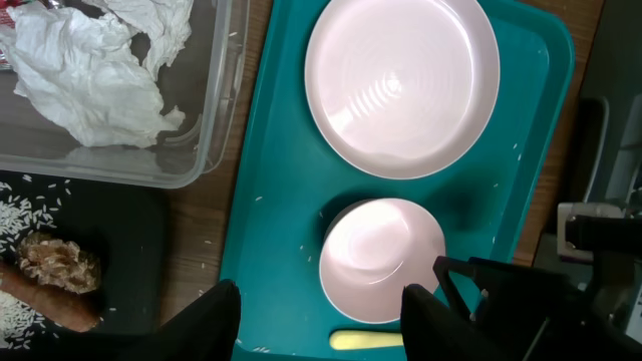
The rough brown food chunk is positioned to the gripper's left.
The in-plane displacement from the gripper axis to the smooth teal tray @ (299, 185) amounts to 0.8 inches to the left and 2.7 inches down.
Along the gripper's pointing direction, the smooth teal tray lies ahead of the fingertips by 8.2 inches.
